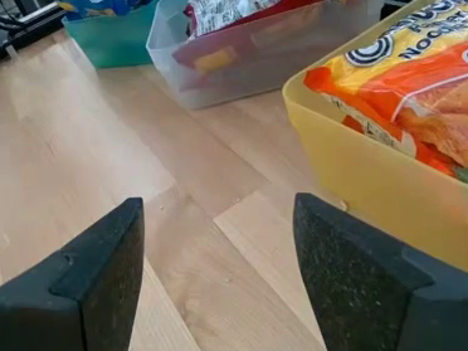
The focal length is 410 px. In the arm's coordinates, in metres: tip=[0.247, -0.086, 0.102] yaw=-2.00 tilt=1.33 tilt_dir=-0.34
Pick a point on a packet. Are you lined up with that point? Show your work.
Packet: at (461, 88)
Where the gripper would land if it went straight down: below the picture
Error right in the picture ~ 0.104 m
Error up in the picture ~ 0.082 m
Picture right, in the arm's axes = (cos(yaw), sin(yaw)) = (cos(-2.00), sin(-2.00)) = (-0.416, -0.909)
Picture up, in the arm's axes = (-sin(yaw), cos(yaw)) = (0.909, -0.416)
Move = error right * picture right + error up * picture up = 0.104 * (-0.416, -0.909) + 0.082 * (0.909, -0.416) = (0.031, -0.129) m
Goal = tip + move = (0.247, -0.086) + (0.031, -0.129) = (0.278, -0.215) m
Distance to move = sqrt(0.031**2 + (-0.129)**2) = 0.133 m
Lined up (within 0.02 m)? 0.133 >= 0.02, so no
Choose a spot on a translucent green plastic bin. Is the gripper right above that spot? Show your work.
Translucent green plastic bin: at (111, 37)
Where the gripper would land if it went straight down: below the picture
Error right in the picture ~ -0.113 m
Error up in the picture ~ 0.366 m
Picture right, in the arm's axes = (cos(yaw), sin(yaw)) = (cos(-2.00), sin(-2.00)) = (-0.416, -0.909)
Picture up, in the arm's axes = (-sin(yaw), cos(yaw)) = (0.909, -0.416)
Move = error right * picture right + error up * picture up = -0.113 * (-0.416, -0.909) + 0.366 * (0.909, -0.416) = (0.380, -0.050) m
Goal = tip + move = (0.247, -0.086) + (0.380, -0.050) = (0.627, -0.136) m
Distance to move = sqrt(0.380**2 + (-0.050)**2) = 0.383 m
Lined up (within 0.02 m)? 0.383 >= 0.02, so no
